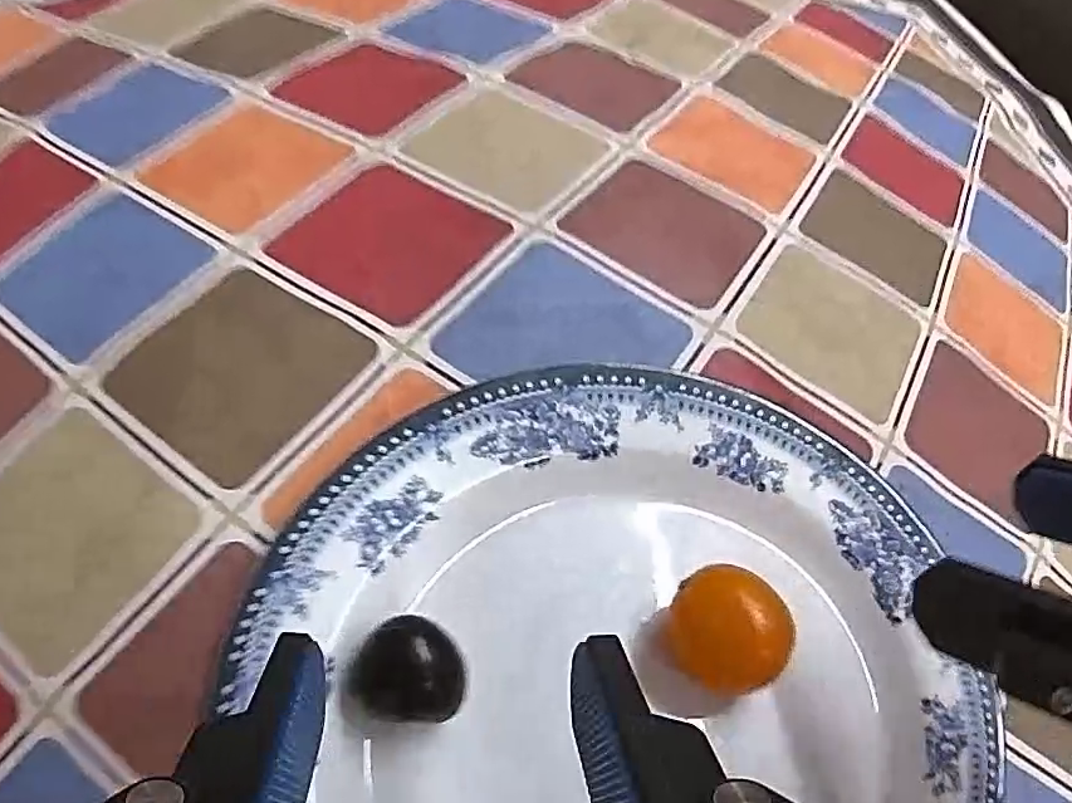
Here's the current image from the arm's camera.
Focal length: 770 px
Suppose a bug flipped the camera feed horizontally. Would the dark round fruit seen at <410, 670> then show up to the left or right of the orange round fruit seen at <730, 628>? Right
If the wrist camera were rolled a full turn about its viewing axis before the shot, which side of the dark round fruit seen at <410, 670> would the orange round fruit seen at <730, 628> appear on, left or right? Right
